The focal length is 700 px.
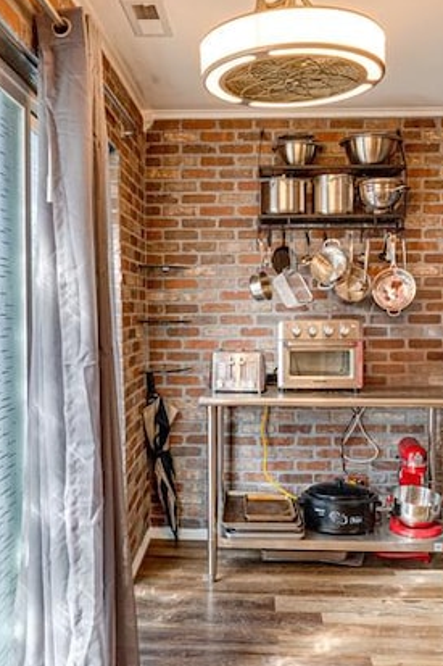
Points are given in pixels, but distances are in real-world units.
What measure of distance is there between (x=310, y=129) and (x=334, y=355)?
1.27 meters

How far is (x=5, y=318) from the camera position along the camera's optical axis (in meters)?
2.15

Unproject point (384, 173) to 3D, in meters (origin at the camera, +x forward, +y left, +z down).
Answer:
(3.80, -0.89, -0.88)

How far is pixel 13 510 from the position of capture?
2.23m

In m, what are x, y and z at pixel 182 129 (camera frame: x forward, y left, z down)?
(3.88, 0.21, -1.13)

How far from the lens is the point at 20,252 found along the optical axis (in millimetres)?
2232

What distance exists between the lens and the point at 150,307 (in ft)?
12.9

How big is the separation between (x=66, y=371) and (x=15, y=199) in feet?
1.99

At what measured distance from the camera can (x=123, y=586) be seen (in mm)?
2232

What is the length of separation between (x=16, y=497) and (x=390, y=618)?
1698 millimetres

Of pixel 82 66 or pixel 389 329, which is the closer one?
pixel 82 66

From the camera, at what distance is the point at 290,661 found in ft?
8.62

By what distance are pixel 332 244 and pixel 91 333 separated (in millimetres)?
2150

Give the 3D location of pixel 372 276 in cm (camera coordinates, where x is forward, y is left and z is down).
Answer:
(385, -84, -31)

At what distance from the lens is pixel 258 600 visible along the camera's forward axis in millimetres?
3179

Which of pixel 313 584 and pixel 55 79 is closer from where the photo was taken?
pixel 55 79

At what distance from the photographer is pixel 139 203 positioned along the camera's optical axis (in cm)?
379

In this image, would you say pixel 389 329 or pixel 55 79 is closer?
pixel 55 79

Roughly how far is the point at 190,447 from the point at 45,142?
232cm

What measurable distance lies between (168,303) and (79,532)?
2.08 metres

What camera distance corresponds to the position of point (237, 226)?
388 cm
